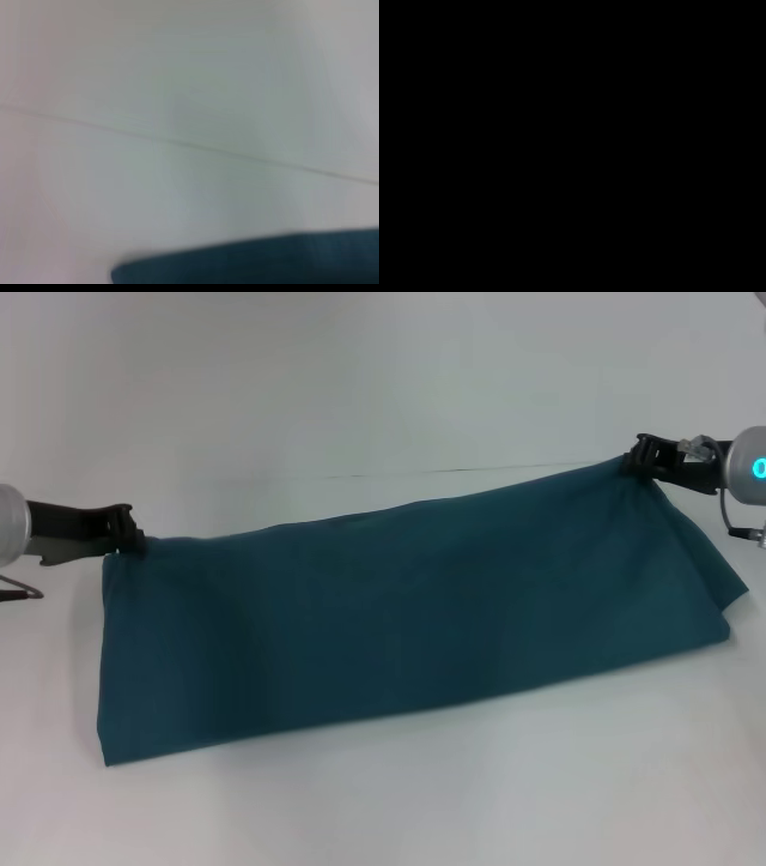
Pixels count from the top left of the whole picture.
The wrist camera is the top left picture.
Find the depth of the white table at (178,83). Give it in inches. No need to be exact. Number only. 15
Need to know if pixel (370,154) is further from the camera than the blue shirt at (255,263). Yes
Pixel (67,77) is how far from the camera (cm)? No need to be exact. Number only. 32
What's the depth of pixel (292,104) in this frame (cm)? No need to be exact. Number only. 45
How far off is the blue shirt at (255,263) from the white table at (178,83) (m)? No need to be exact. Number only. 0.19
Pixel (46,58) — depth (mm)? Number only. 323
